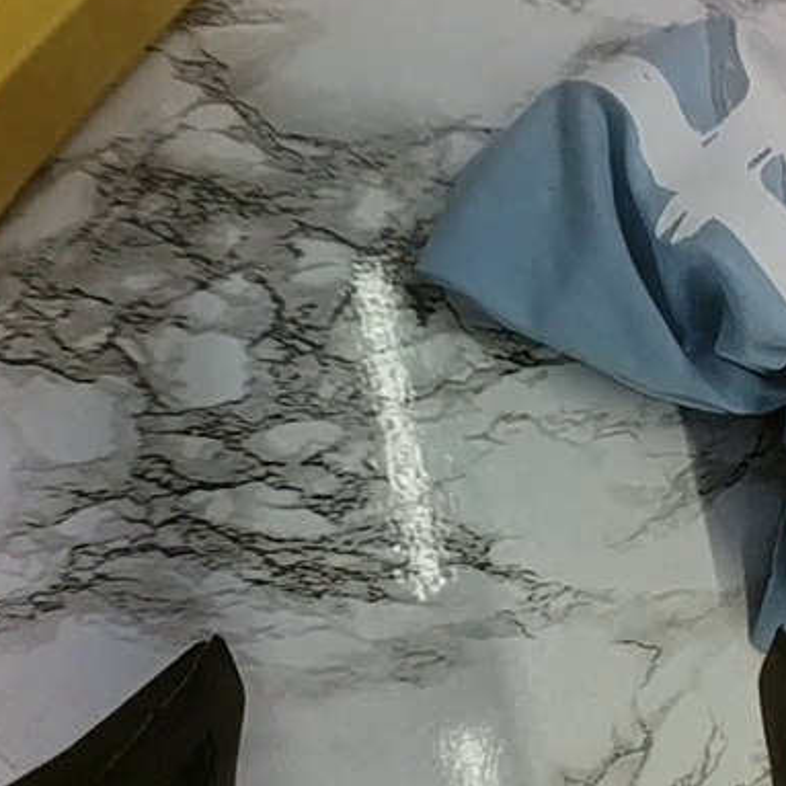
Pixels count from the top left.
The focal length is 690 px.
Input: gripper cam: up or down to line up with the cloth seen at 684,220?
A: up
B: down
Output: A
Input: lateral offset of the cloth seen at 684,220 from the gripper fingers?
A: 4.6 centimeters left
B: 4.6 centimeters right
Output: B
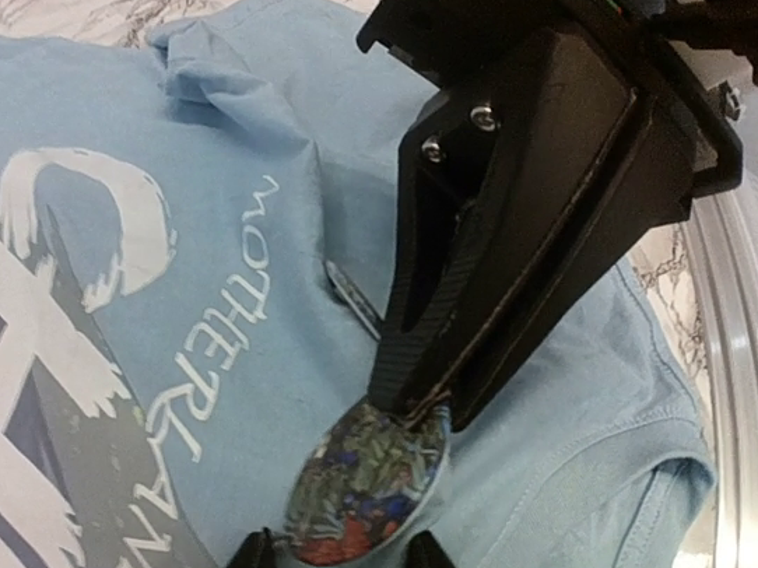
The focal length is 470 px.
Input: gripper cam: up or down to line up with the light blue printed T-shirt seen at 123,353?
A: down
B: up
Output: B
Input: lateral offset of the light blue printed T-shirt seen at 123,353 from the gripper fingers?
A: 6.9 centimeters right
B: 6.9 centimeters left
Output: B
